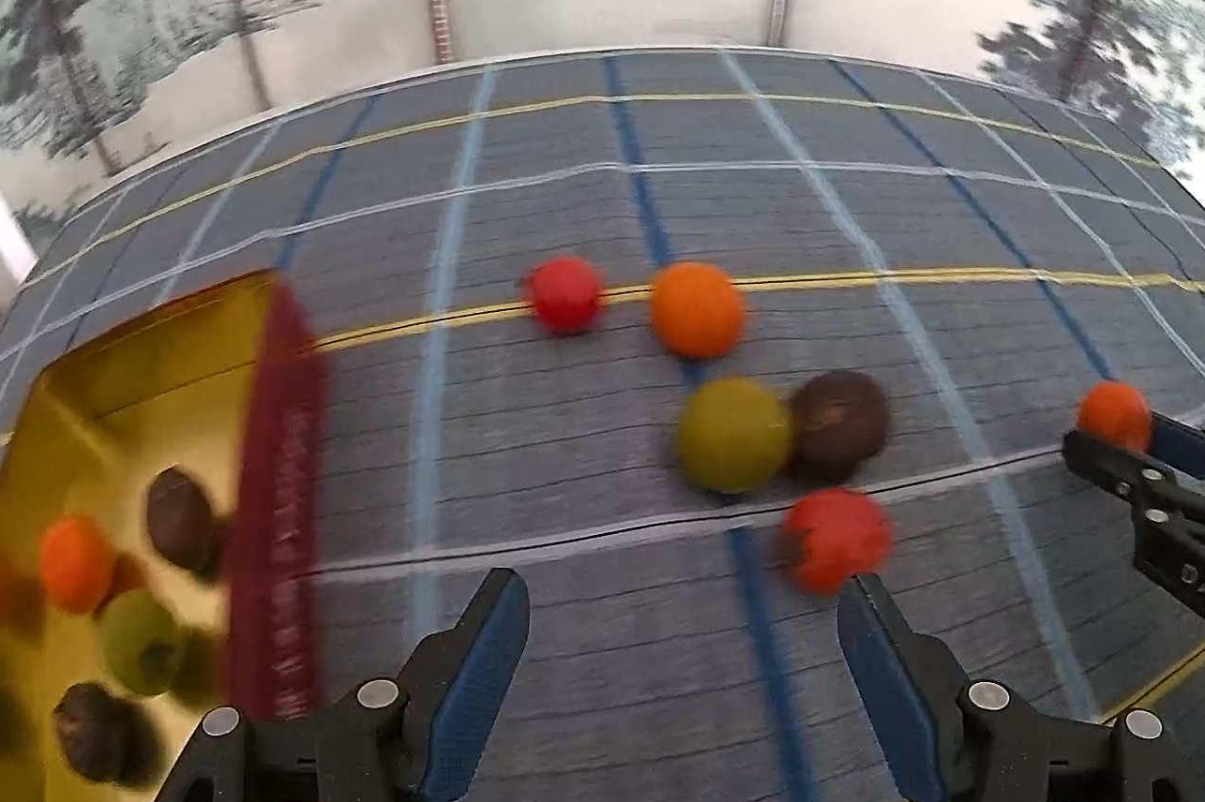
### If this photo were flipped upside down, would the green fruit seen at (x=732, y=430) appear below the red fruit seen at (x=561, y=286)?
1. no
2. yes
1.

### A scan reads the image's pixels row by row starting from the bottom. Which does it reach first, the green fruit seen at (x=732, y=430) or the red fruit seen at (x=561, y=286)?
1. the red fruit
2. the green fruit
2.

